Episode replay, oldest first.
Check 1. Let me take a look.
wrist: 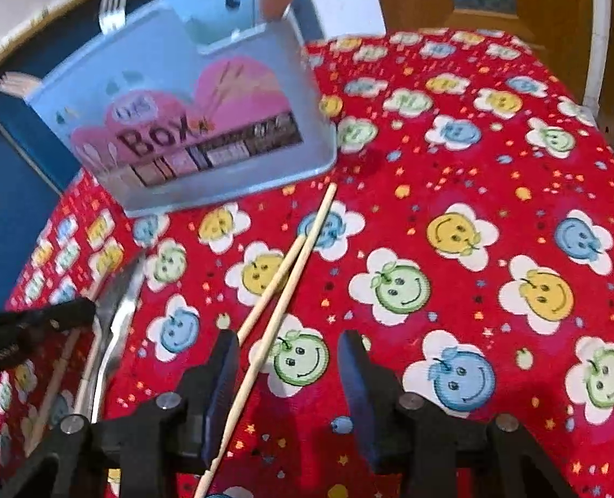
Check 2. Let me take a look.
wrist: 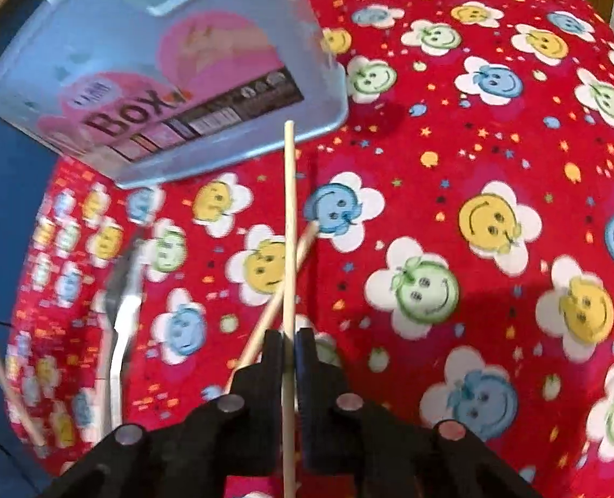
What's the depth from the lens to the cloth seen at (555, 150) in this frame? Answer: The camera is 4.9 in from the cloth seen at (555, 150).
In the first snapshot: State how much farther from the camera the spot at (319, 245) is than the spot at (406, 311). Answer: About 1.4 in further away.
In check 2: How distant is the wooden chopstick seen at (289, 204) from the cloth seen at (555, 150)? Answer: It's about 5.3 in.
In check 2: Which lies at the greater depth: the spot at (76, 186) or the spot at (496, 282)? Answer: The spot at (76, 186), I'd say.
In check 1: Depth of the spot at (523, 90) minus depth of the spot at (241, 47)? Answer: Around 2.6 in deeper.
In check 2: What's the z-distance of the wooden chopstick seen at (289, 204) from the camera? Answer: The depth is 5.5 in.
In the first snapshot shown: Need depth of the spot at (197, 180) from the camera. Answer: That's 8.7 in.
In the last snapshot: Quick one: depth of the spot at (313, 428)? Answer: Around 2.9 in.
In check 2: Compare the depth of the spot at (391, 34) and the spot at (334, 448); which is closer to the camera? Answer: The spot at (334, 448) is closest.
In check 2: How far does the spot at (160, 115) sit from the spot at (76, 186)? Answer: Somewhere around 8.0 in.
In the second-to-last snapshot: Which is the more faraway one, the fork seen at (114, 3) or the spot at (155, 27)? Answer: The fork seen at (114, 3) is the farther one.
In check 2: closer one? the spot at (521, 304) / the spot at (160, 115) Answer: Going with the spot at (521, 304).
